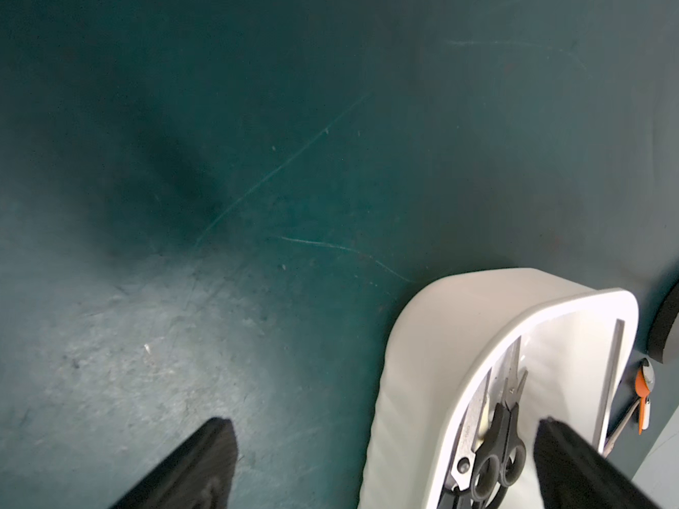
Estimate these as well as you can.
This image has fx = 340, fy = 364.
[INFO] depth to the point at (500,349) (cm): 12.8
[INFO] measured distance the point at (209,195) to the point at (65,301) (cm): 5.2
[INFO] depth to the point at (168,393) (cm): 14.6
[INFO] the point at (274,234) or the point at (528,111) farther away: point at (528,111)
[INFO] distance camera to the point at (65,301) (cm): 12.1
